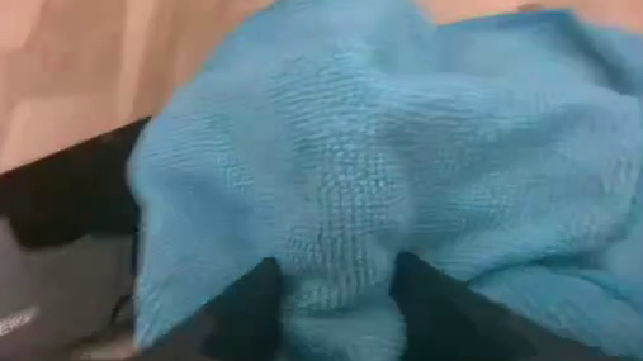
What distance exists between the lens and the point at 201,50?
6.80 inches

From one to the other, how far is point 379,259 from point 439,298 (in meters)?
0.020

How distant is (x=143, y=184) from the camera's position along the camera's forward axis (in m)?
0.108

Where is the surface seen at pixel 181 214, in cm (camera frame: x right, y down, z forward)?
(-3.6, 0.9, 10.5)

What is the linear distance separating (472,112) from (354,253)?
0.155ft

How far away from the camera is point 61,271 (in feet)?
0.410

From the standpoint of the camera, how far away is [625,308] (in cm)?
11.4

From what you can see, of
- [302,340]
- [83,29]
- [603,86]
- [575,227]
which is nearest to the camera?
[302,340]

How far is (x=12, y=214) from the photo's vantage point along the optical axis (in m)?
0.135

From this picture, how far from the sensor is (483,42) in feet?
0.507

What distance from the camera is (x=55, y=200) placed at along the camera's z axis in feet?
0.451

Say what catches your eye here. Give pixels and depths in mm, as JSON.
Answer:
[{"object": "cloth", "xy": [335, 245], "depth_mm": 94}]

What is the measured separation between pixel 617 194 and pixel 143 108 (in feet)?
0.533

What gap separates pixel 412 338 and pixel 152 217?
0.231 ft

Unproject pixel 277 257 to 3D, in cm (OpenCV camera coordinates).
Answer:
(-1.1, 1.9, 9.8)

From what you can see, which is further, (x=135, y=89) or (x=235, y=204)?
(x=135, y=89)

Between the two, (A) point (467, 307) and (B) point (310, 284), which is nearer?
(A) point (467, 307)

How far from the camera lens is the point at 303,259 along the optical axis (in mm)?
95
